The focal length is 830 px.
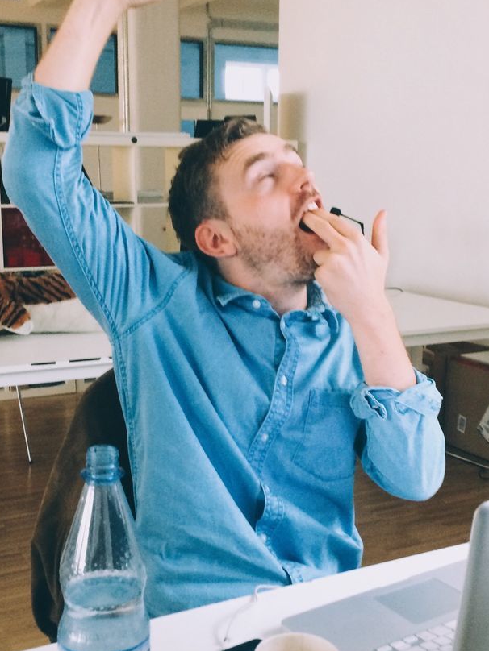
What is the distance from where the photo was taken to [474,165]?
12.5ft

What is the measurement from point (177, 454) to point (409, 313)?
7.88 ft

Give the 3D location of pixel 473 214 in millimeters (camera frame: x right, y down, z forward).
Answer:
(1066, -516, 3871)

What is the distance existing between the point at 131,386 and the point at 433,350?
3.02 metres

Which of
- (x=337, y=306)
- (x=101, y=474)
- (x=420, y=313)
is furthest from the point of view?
(x=420, y=313)

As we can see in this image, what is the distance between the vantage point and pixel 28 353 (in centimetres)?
256

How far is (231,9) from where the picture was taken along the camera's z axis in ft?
33.0

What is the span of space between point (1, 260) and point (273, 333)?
13.2 feet

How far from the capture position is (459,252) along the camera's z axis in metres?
3.98

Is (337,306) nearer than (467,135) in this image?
Yes

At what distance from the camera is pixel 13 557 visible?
275 cm

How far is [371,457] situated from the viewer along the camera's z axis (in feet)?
3.66

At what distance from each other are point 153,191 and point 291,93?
1.10 meters

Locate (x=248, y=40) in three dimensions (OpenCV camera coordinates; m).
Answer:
(0.06, -3.60, 10.52)

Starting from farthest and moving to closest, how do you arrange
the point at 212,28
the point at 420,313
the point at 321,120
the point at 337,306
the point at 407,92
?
the point at 212,28
the point at 321,120
the point at 407,92
the point at 420,313
the point at 337,306

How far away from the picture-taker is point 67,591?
79 cm

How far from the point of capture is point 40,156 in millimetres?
1078

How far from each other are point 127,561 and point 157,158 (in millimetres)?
6420

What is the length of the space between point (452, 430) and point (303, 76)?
2.47m

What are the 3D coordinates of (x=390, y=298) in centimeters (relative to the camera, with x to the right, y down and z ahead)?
(67, -12, 379)

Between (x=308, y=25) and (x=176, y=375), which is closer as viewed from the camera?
(x=176, y=375)

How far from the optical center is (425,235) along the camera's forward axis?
4.19 m

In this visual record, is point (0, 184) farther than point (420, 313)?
Yes
